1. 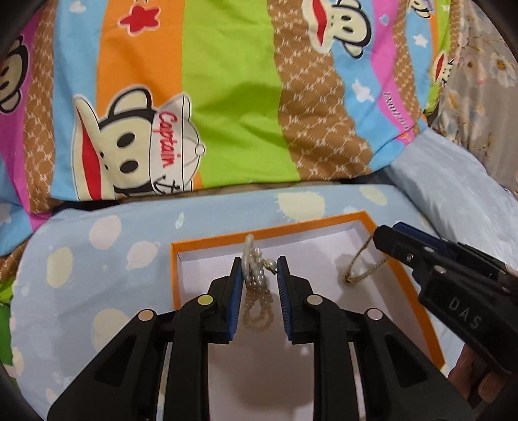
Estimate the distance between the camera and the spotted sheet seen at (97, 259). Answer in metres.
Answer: ~0.154 metres
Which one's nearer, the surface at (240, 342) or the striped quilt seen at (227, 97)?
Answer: the surface at (240, 342)
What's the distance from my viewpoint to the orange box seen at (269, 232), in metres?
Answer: ~0.181 metres
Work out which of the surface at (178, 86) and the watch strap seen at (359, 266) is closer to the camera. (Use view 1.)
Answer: the watch strap seen at (359, 266)
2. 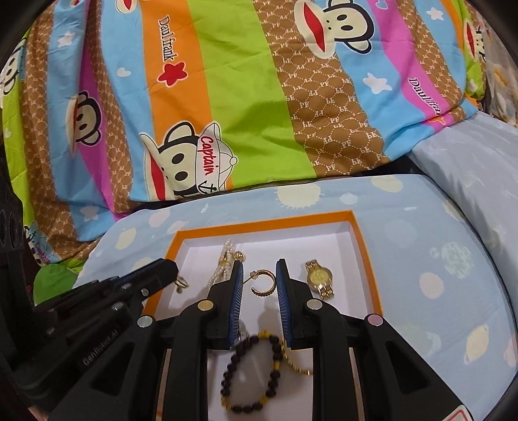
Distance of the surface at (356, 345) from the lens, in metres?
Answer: ~0.063 metres
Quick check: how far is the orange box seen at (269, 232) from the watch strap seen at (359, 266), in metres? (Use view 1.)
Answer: ~0.107 metres
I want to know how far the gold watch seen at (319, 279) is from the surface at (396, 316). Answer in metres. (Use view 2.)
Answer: ~0.082 metres
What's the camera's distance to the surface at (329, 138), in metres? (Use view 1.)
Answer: ~0.289 metres
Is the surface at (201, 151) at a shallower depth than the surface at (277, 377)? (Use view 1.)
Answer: no
